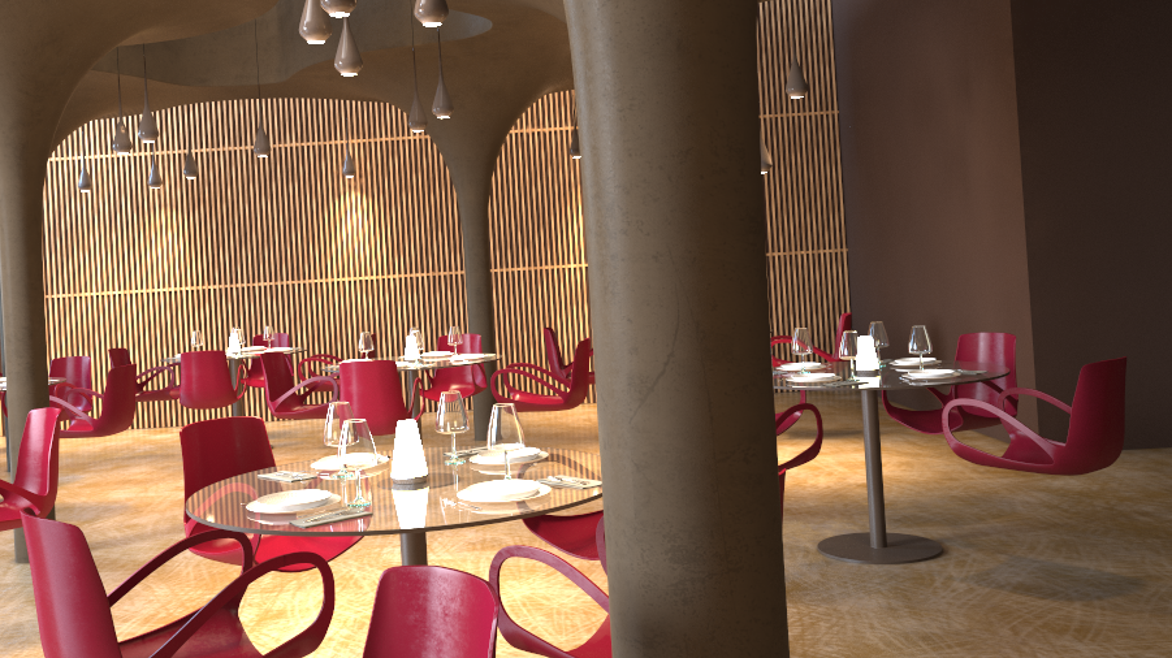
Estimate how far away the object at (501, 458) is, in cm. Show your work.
Opposite edges: (471, 462), (547, 453)
Actual span ≈ 32.0 cm
Span in pixels = sqrt((547 - 471)^2 + (462 - 453)^2) = 77 px
Focal length ≈ 1150 px
Depth = focal length * actual span / span in pixels = 1150 * 32.0 / 77 = 477.9 cm
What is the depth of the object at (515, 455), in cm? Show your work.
Opposite edges: (470, 461), (545, 452)
Actual span ≈ 31.2 cm
Span in pixels = sqrt((545 - 470)^2 + (461 - 452)^2) = 76 px
Depth = focal length * actual span / span in pixels = 1150 * 31.2 / 76 = 472.1 cm
